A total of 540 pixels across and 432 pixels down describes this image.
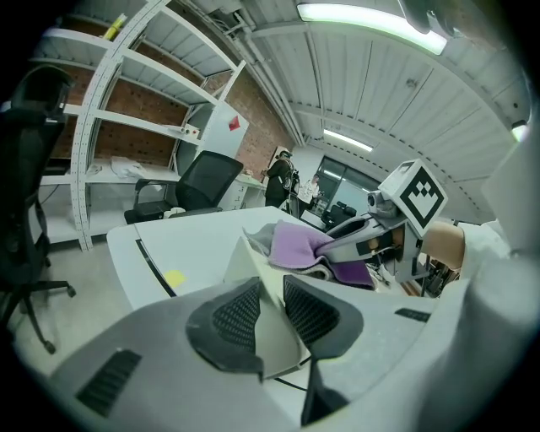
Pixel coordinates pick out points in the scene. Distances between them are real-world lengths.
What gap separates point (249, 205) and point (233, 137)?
167.4 centimetres

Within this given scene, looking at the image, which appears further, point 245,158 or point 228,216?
point 245,158

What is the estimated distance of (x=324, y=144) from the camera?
4.115 meters

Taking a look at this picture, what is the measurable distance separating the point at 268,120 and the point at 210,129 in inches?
84.88

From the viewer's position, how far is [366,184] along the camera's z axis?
393.7 cm

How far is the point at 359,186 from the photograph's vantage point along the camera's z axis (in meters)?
4.047

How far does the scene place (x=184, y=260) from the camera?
18.3cm

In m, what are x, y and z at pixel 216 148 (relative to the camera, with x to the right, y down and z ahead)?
(-0.631, -0.767, 1.305)

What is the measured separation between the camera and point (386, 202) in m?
0.150

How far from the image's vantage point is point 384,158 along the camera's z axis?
2801 millimetres

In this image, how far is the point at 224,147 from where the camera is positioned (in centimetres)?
138.5

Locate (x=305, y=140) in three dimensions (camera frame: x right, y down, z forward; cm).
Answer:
(122.4, -271.9, 421.4)

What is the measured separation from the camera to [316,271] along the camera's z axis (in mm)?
179

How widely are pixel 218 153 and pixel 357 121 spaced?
296.7 cm

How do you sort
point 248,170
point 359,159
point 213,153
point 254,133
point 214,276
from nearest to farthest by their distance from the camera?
point 214,276 → point 213,153 → point 254,133 → point 248,170 → point 359,159

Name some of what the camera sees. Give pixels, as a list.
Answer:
- flat cream box [246,263]

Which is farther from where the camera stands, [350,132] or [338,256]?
[350,132]

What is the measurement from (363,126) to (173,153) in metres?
3.473
